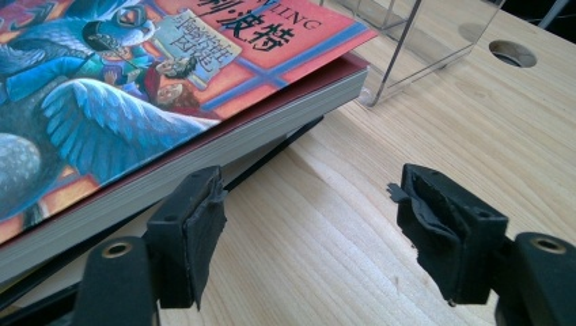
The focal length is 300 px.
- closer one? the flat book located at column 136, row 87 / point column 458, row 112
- the flat book located at column 136, row 87
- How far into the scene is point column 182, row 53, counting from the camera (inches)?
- approx. 6.0 inches
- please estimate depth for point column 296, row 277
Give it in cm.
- approx. 16.5 centimetres
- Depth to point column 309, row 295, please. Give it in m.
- approx. 0.161 metres
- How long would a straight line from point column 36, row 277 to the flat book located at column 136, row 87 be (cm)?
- approx. 9.1 centimetres
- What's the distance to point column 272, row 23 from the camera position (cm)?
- approx. 16.2 centimetres
